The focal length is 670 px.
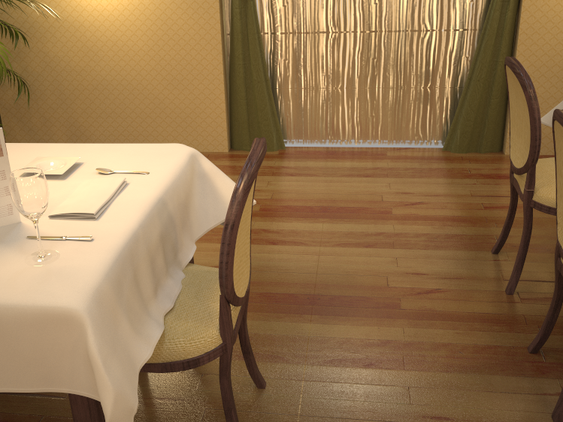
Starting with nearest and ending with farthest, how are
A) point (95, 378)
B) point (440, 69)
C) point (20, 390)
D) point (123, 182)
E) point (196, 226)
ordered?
point (95, 378)
point (20, 390)
point (123, 182)
point (196, 226)
point (440, 69)

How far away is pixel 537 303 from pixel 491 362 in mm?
487

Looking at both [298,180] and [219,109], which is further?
[219,109]

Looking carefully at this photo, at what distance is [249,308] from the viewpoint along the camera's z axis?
2799mm

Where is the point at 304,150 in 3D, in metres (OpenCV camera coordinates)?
(0.16, -0.41, 4.60)

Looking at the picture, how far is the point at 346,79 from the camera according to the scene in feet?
14.8

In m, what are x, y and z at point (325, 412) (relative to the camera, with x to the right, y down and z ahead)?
(0.14, 0.66, 2.21)

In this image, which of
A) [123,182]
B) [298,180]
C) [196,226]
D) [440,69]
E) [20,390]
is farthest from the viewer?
[440,69]

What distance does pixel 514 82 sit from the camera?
2.70 m

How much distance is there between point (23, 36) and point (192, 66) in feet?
3.61

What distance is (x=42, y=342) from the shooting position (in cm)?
148

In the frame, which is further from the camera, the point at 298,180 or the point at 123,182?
the point at 298,180

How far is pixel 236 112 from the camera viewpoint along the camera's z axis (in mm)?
4538

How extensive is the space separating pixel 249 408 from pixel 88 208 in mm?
885

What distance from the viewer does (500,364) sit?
243cm

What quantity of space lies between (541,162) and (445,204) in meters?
0.85

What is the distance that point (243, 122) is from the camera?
4551 millimetres

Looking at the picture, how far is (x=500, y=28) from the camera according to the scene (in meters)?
4.13

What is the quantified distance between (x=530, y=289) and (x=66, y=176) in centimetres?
196

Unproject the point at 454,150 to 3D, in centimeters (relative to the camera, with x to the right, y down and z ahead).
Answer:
(114, -40, 446)

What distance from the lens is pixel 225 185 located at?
2.38m

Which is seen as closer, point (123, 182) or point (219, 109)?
point (123, 182)

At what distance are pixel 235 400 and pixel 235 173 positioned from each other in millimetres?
2161
